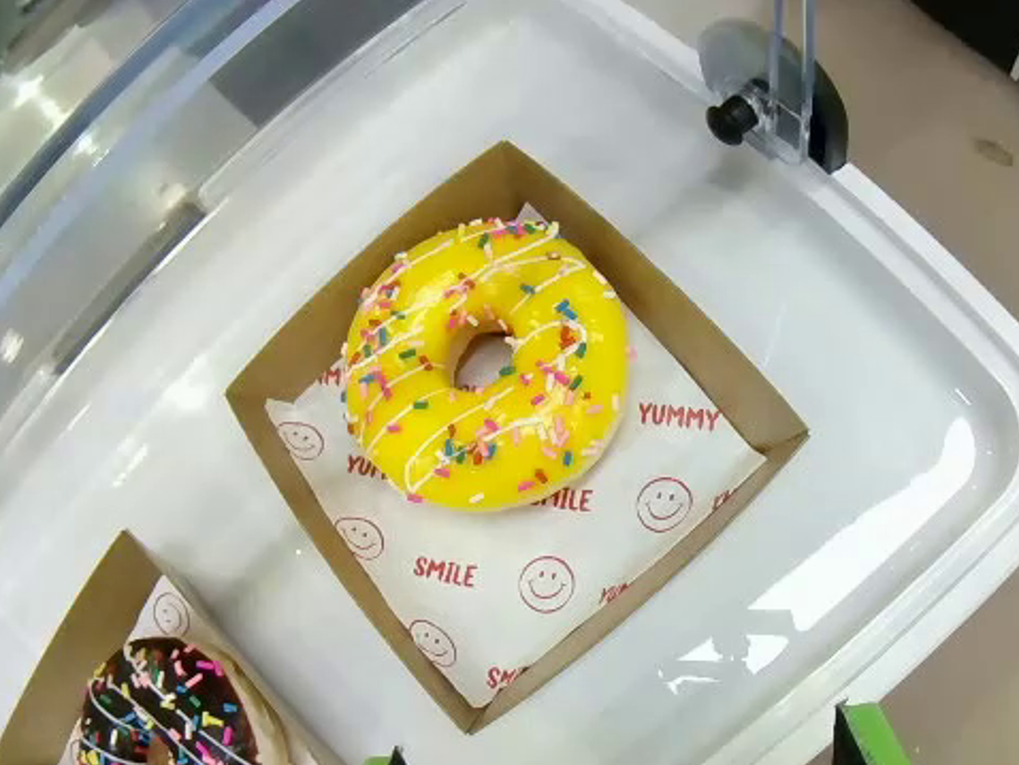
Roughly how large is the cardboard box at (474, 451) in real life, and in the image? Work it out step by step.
Physical size ≈ 13.5 cm
Edge pixels: (335, 575), (668, 279)
Size in pixels = sqrt((668 - 335)^2 + (575 - 279)^2) = 446 px
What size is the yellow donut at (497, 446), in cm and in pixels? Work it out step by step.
Physical size ≈ 8.7 cm
Edge pixels: (348, 365), (627, 365)
Size in pixels = 627 - 348 = 279 px
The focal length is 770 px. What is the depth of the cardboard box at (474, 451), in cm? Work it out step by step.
Distance from the camera = focal length * physical size / size in pixels = 770 * 13.5 / 446 = 23.3 cm
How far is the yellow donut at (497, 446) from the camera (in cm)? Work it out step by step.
Distance from the camera = focal length * physical size / size in pixels = 770 * 8.7 / 279 = 24.0 cm
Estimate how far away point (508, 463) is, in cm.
22.0
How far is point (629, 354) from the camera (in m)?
0.249
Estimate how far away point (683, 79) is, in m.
0.247
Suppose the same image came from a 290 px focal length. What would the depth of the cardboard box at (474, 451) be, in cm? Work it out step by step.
Distance from the camera = focal length * physical size / size in pixels = 290 * 13.5 / 446 = 8.8 cm
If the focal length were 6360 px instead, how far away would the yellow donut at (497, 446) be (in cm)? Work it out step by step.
Distance from the camera = focal length * physical size / size in pixels = 6360 * 8.7 / 279 = 198.3 cm
